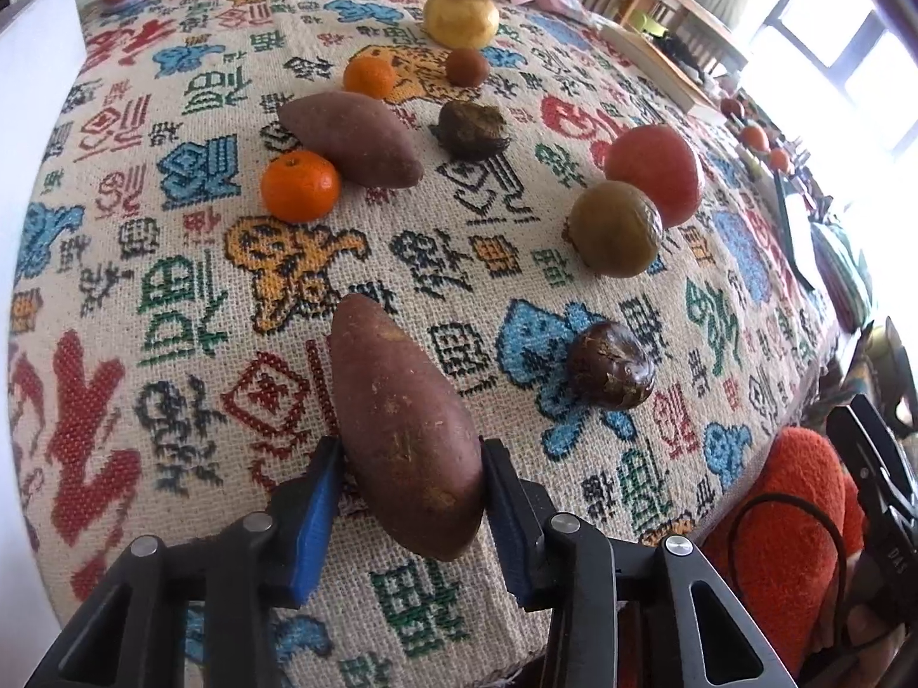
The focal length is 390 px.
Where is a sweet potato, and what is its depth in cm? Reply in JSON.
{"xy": [411, 444], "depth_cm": 9.9}
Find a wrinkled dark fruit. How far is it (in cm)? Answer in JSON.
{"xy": [611, 372], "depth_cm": 13.6}
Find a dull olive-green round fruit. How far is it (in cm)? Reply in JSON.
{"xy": [615, 229], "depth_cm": 15.7}
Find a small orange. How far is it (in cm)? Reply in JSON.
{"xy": [302, 183], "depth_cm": 14.4}
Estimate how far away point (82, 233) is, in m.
0.137
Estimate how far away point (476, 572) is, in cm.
12.2
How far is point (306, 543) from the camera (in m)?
0.074
